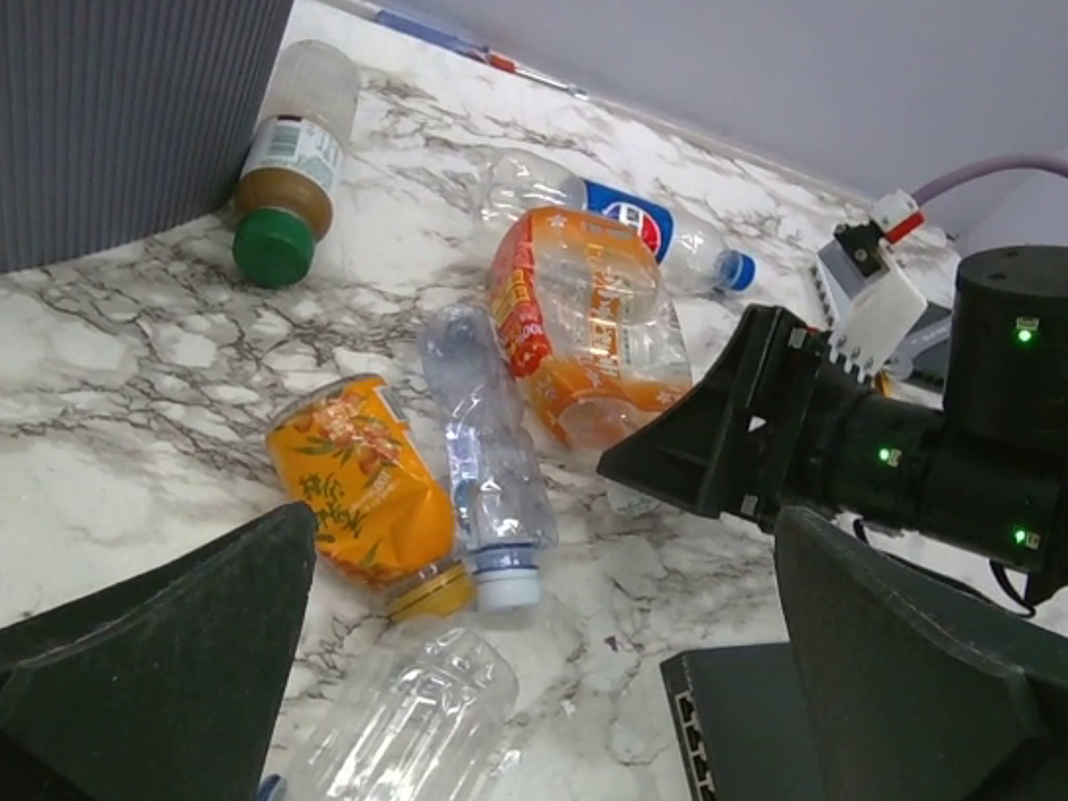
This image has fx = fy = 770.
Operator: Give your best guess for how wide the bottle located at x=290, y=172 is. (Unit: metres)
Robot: 0.047 m
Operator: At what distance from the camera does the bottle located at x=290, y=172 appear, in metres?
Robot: 0.412 m
